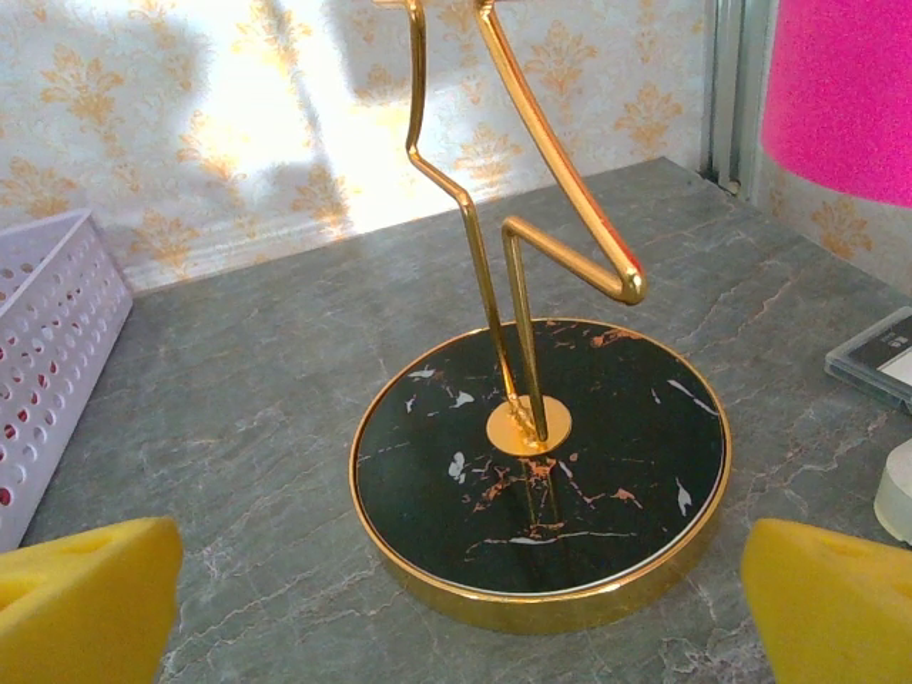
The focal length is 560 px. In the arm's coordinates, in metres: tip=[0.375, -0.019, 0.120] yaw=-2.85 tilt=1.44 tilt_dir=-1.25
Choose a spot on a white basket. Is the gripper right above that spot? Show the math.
White basket: at (64, 298)
Going straight down, the gripper lands: below the image
Offset right in the image ≈ -0.263 m
Offset up in the image ≈ 0.246 m
Image right, in the arm's axes = (cos(yaw), sin(yaw)) = (cos(-2.85), sin(-2.85)) = (-0.958, -0.287)
Image up, in the arm's axes = (-sin(yaw), cos(yaw)) = (0.287, -0.958)
Move = offset right * image right + offset up * image up = -0.263 * (-0.958, -0.287) + 0.246 * (0.287, -0.958) = (0.323, -0.160) m
Goal = tip + move = (0.375, -0.019) + (0.323, -0.160) = (0.698, -0.179) m
Distance to move = sqrt(0.323^2 + (-0.160)^2) = 0.360 m
Lined up (within 0.02 m)? 0.360 >= 0.02, so no
